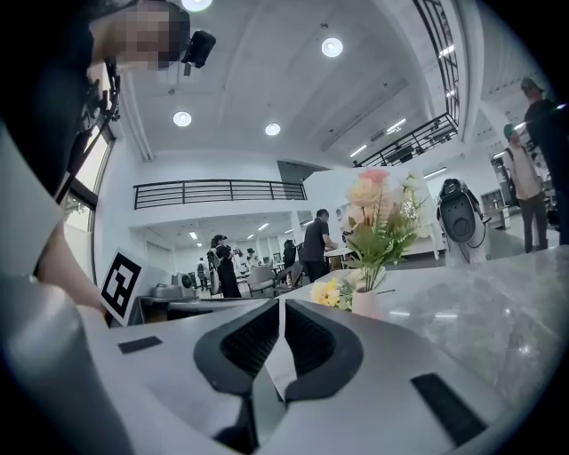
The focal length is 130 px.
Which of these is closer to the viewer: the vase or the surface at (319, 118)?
the vase
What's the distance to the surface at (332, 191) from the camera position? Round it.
3.8 m
